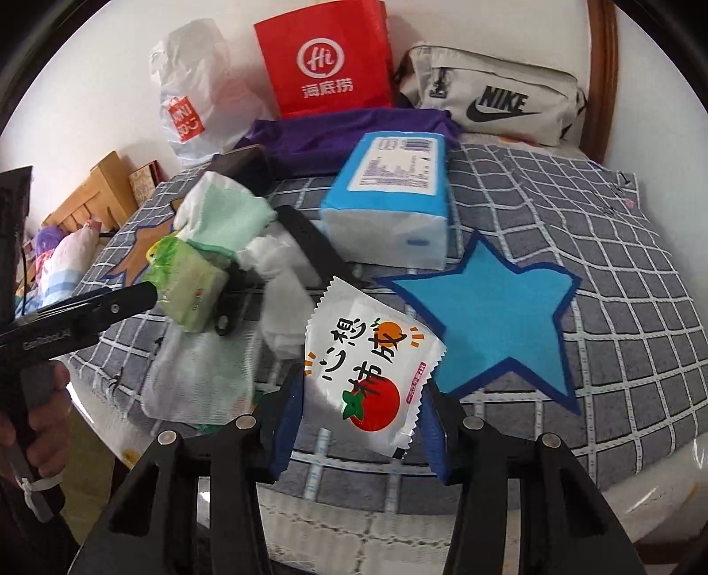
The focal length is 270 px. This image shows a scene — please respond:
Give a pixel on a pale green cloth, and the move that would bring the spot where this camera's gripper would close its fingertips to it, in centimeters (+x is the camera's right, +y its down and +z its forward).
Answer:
[225,217], offset (-11.3, -10.6, 7.1)

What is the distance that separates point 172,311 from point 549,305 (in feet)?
0.917

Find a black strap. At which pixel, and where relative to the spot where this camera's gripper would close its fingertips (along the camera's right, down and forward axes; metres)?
[319,243], offset (-0.030, -0.078, 0.065)

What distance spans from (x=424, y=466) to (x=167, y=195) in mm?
584

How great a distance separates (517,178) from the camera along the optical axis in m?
0.274

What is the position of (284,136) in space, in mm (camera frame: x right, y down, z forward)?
(-146, -319, 443)

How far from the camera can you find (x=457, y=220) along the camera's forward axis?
236 mm

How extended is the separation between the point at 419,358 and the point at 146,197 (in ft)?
3.467

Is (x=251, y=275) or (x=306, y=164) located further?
(x=306, y=164)

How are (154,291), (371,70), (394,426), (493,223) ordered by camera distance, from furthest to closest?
(371,70) → (493,223) → (154,291) → (394,426)

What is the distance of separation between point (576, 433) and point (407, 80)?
0.566 meters

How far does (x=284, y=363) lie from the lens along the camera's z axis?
6.89 inches

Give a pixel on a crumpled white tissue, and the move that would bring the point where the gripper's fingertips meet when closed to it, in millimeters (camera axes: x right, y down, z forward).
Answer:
[274,260], offset (-58, -63, 44)

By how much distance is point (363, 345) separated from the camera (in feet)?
0.371

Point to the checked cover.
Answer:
(620,310)

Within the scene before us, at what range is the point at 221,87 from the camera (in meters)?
0.340

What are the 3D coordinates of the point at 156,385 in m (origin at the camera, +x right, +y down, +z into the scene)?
(-0.165, 0.068, 0.169)

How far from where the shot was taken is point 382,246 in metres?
0.199

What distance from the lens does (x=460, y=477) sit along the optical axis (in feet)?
0.204

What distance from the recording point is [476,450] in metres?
0.063

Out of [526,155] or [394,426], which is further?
[526,155]

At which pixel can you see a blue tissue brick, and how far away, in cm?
(388,198), 17.7 cm
